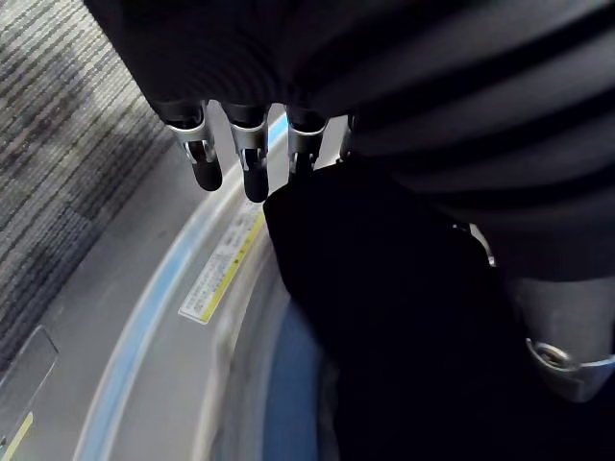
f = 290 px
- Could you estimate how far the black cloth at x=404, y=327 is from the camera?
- About 0.098 m.
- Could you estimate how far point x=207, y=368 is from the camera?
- About 0.145 m.
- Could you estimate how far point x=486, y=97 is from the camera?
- About 0.047 m.
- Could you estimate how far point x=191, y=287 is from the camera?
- About 0.180 m.
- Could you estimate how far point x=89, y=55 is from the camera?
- About 0.301 m.
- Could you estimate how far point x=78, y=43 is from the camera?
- About 0.293 m.
